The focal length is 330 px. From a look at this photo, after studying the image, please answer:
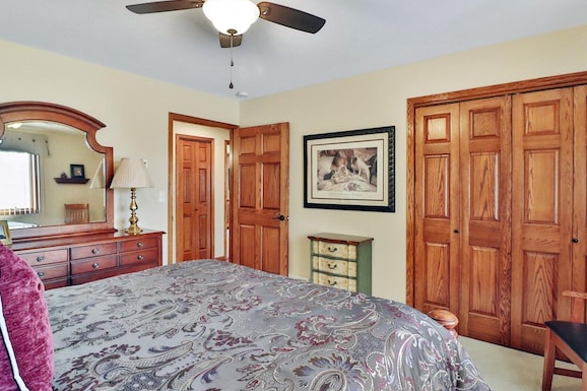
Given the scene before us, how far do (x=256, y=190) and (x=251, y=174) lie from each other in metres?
0.24

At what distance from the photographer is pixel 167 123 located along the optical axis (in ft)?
12.6

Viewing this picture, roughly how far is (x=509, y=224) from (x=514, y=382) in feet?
3.79

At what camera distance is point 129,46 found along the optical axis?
2.84m

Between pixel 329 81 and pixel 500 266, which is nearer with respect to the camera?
pixel 500 266

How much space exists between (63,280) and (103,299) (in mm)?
1376

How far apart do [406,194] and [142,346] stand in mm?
2673

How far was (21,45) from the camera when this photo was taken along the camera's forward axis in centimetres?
282

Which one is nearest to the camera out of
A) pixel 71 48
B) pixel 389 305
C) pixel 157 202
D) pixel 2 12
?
pixel 389 305

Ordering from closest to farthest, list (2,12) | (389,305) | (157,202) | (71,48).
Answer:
(389,305)
(2,12)
(71,48)
(157,202)

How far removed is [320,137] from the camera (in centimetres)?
383

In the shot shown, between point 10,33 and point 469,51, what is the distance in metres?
3.67

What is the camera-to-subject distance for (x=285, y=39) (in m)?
2.67

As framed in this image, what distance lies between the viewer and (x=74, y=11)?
2301mm

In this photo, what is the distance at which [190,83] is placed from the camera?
152 inches

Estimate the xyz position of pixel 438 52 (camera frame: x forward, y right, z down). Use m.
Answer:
(2.93, 1.27, -1.25)

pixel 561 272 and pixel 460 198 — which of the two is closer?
pixel 561 272

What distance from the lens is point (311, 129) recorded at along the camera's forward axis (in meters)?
3.92

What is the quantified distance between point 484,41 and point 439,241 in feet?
5.61

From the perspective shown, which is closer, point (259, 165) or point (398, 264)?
point (398, 264)

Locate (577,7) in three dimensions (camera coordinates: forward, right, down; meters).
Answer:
(2.18, 1.85, -1.22)

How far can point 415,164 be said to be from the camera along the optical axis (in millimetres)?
3162

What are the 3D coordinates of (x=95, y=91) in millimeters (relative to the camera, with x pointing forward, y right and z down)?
(3253, -1882, -986)
